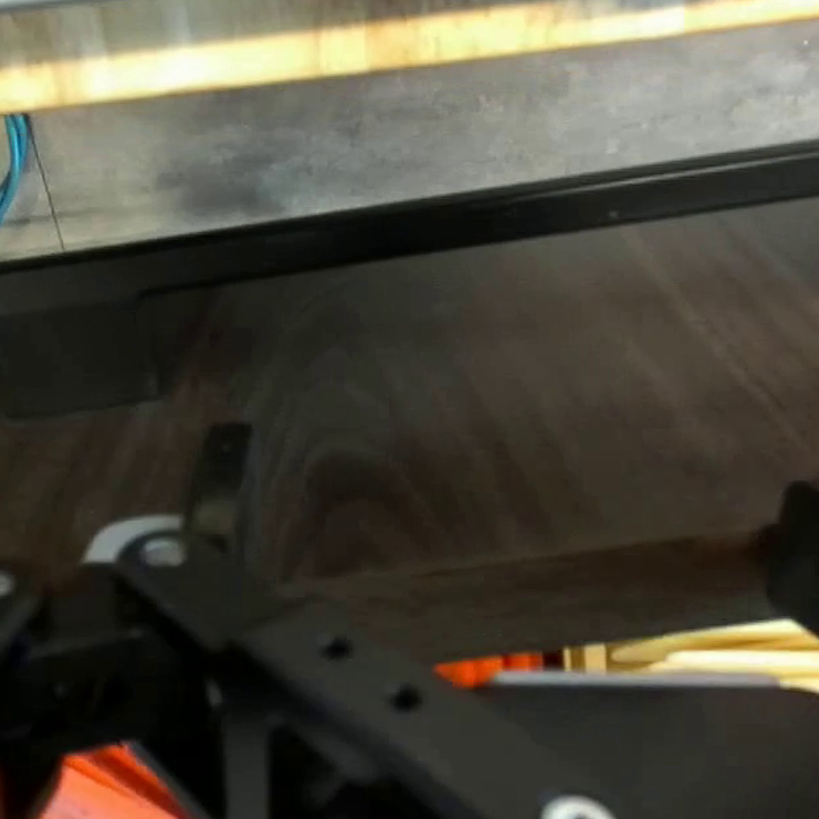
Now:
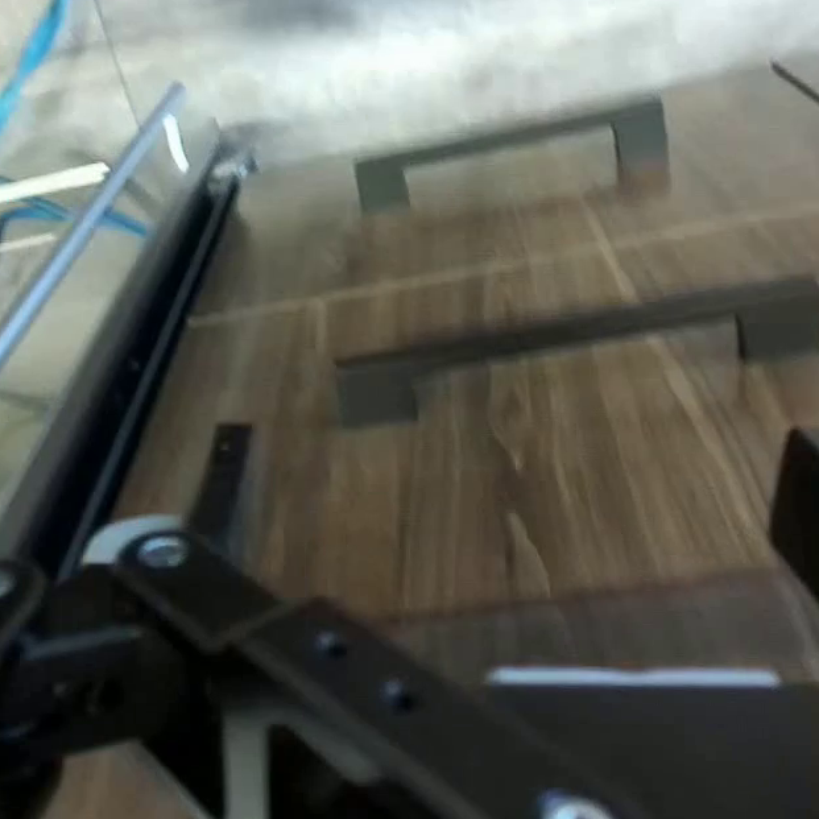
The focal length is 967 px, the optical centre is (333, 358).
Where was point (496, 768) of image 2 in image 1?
on the gripper
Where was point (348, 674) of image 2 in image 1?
on the gripper
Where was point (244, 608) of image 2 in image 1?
on the gripper
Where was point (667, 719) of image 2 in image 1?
on the gripper
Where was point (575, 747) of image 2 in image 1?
on the gripper
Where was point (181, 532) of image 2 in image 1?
on the gripper
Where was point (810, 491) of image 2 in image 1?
on the gripper
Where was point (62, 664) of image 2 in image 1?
on the gripper
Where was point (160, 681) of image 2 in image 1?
on the gripper
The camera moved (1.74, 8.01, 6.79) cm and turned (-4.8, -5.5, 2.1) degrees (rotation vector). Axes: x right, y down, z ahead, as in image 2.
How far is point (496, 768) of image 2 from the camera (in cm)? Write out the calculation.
Match in image 1: it moves with the camera, so can't triangulate
Depth by eye ≈ 7.3 cm
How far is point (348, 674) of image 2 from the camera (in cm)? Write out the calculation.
Match in image 1: it moves with the camera, so can't triangulate
Depth by eye ≈ 8.8 cm
